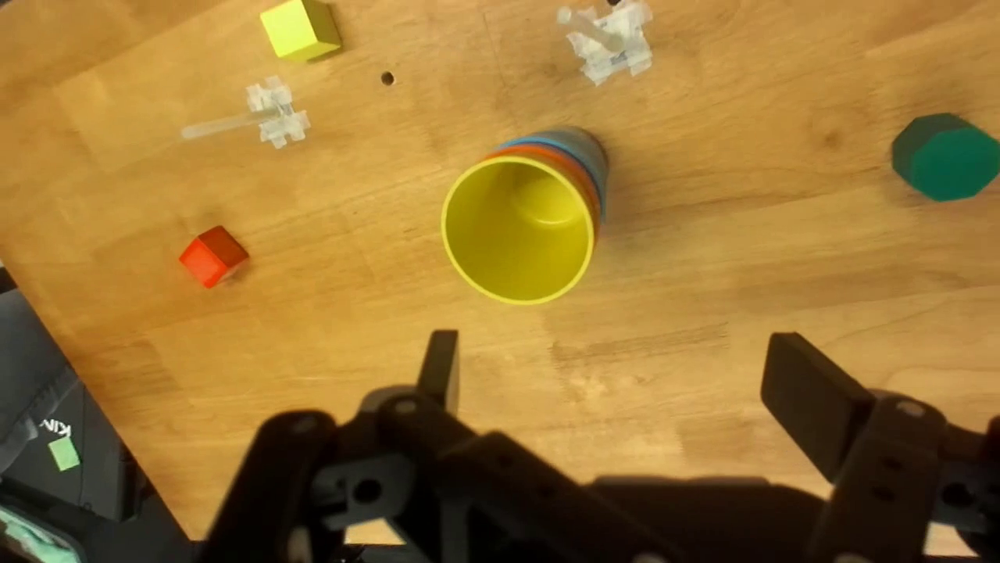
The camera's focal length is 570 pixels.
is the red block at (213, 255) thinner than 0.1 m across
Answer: Yep.
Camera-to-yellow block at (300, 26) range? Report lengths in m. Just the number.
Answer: 0.370
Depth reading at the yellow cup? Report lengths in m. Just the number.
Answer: 0.363
